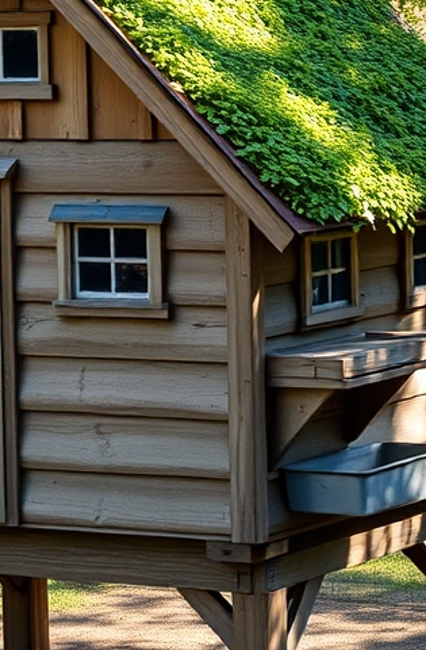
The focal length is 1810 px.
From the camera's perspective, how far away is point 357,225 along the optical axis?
9.30 metres

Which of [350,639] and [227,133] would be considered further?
[350,639]

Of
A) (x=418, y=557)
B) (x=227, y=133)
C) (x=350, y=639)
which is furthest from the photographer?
(x=350, y=639)

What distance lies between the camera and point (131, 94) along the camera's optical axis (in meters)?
9.25

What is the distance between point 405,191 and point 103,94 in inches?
65.2

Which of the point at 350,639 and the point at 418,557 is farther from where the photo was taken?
the point at 350,639

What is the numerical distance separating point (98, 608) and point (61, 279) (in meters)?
5.78

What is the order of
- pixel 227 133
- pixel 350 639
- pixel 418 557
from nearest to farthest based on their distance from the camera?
pixel 227 133, pixel 418 557, pixel 350 639

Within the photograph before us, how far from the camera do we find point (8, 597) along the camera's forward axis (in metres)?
12.6

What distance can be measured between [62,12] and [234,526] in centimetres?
272

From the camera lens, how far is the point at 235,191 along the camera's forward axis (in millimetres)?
8726

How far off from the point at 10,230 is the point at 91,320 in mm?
660

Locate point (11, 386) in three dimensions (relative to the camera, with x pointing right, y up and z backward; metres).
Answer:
(-1.07, -0.33, -9.61)

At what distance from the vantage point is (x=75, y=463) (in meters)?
9.52

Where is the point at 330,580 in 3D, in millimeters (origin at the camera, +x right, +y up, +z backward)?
(987, -2145, -15348)

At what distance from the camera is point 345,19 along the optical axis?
11164 mm

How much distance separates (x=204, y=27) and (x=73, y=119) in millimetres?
867

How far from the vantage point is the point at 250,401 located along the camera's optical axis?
9.00m

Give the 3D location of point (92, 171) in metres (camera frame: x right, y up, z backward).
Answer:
(-0.63, 0.80, -9.39)

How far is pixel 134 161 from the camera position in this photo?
9.28 m

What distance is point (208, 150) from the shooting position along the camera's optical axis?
876cm

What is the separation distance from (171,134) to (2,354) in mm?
1509
